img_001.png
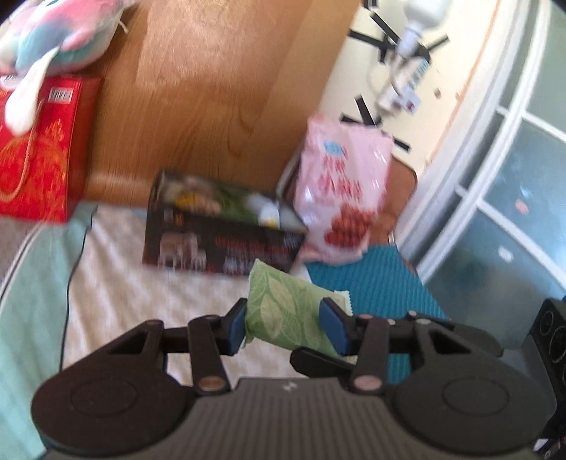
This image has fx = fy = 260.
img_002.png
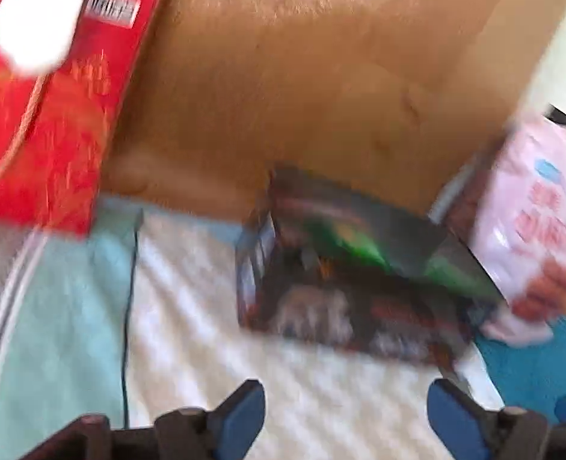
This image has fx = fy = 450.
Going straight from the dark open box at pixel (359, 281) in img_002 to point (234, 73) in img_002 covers 9 in.
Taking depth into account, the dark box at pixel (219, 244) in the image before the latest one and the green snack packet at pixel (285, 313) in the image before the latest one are 7 in apart.
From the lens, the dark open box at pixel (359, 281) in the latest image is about 12 in away.
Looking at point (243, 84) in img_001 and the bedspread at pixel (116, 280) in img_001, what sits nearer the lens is the bedspread at pixel (116, 280) in img_001.
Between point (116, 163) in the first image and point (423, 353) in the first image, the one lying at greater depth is point (116, 163) in the first image.
